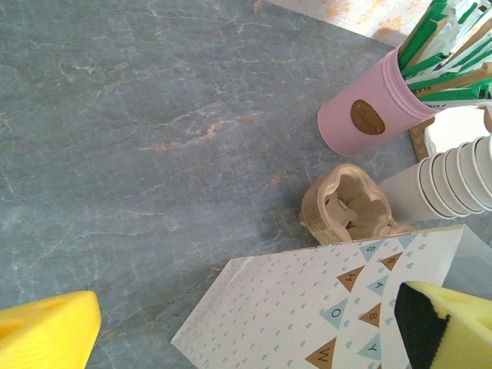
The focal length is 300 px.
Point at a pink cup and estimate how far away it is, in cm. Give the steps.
Location: (377, 108)
Endpoints: (352, 82), (390, 139)
Size in pixels = √((390 - 352)² + (139 - 82)²) = 69 px
Physical size ≈ 9.8 cm
Depth = focal length · physical size / size in pixels = 300 · 9.8 / 69 = 42.6 cm
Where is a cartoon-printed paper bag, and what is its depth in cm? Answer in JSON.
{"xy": [310, 307], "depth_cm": 17.6}
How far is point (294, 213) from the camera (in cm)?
42.7
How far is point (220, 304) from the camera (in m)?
0.284
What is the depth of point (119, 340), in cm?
29.5
